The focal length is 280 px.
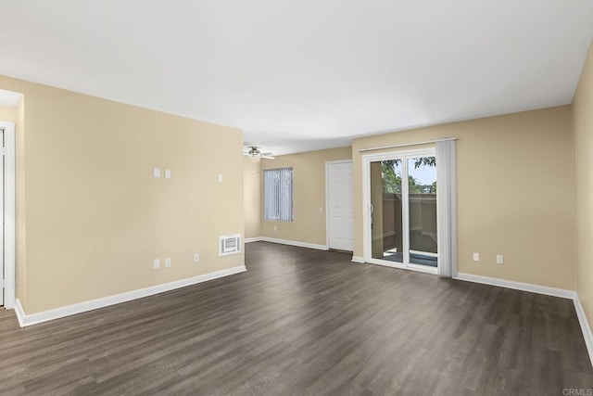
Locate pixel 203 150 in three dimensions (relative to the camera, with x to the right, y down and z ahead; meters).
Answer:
(-1.54, -0.78, 4.70)

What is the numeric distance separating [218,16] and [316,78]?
127 cm

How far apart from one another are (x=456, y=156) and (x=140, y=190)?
4949 mm

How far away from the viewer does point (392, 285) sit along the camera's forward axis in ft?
14.4

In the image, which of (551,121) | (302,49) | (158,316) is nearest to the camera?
(302,49)

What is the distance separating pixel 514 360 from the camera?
2.37 meters

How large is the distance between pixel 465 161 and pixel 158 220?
193 inches

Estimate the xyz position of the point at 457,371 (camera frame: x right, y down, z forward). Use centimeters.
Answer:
(126, 136, 223)

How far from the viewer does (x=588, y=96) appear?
252cm

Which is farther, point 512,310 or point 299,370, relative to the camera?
point 512,310

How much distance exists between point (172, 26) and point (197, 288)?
348 centimetres

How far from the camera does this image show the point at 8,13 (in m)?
1.94

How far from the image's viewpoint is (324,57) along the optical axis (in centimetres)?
256

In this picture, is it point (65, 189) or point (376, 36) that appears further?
point (65, 189)

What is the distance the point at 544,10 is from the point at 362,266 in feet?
14.7

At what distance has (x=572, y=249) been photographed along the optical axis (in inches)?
149

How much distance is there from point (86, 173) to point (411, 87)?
158 inches

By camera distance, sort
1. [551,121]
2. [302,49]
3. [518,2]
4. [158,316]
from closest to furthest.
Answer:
[518,2] < [302,49] < [158,316] < [551,121]

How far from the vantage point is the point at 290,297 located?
388cm

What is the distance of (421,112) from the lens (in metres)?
4.21

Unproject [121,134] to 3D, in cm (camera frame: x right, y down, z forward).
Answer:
(-232, -85, 377)

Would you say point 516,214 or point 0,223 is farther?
point 516,214

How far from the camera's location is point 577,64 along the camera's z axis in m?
2.71
